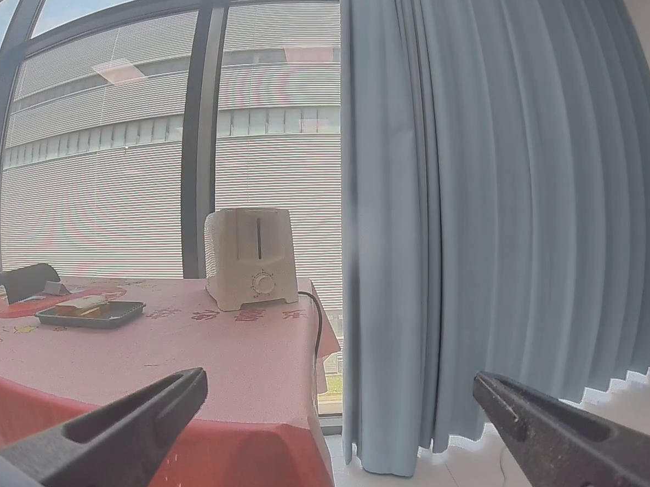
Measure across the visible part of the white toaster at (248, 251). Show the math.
Actual size ≈ 15.2 cm
Edge pixels: (244, 207), (253, 302)
Size in pixels = √((253 − 244)² + (302 − 207)²) = 95 px
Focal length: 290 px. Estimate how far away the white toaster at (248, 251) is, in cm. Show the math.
Depth = focal length × actual size ÷ size in pixels = 290 × 15.2 ÷ 95 = 46.4 cm
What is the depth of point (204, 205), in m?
1.010
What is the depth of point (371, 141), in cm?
84.1
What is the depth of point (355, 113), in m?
0.868
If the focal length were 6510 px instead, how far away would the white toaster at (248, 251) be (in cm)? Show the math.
Depth = focal length × actual size ÷ size in pixels = 6510 × 15.2 ÷ 95 = 1041.6 cm
